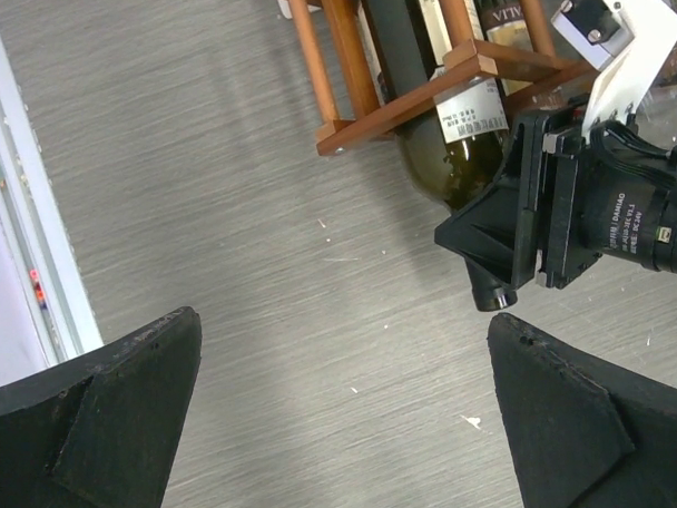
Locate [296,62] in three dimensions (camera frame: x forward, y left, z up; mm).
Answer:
(484, 42, 192)

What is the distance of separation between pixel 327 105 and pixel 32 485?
0.932 ft

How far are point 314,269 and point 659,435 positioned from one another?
420 mm

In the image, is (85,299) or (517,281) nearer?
(517,281)

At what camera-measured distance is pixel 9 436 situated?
0.068 metres

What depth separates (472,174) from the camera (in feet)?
1.005

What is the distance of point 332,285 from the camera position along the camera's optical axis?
18.79 inches

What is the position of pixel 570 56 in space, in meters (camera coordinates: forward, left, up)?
(0.332, -0.163, 0.139)

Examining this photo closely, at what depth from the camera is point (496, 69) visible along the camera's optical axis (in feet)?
0.840

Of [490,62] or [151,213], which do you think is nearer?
[490,62]

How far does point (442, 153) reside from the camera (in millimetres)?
304

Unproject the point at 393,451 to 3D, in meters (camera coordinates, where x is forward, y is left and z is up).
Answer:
(0.470, -0.055, -0.195)

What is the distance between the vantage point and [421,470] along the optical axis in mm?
469

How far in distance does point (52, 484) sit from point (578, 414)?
91 millimetres

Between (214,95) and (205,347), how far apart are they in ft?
0.825

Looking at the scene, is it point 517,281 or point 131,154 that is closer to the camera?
point 517,281

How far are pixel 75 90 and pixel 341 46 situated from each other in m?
0.316

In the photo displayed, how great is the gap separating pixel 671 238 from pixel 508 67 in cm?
13.1

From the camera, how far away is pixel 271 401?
47.5cm

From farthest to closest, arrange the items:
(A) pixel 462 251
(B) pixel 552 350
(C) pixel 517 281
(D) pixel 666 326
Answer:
(D) pixel 666 326 → (A) pixel 462 251 → (C) pixel 517 281 → (B) pixel 552 350

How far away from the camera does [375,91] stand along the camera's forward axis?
1.073 feet

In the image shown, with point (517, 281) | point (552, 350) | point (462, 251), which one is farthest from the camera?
point (462, 251)

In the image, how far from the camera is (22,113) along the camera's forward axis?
1.628 feet
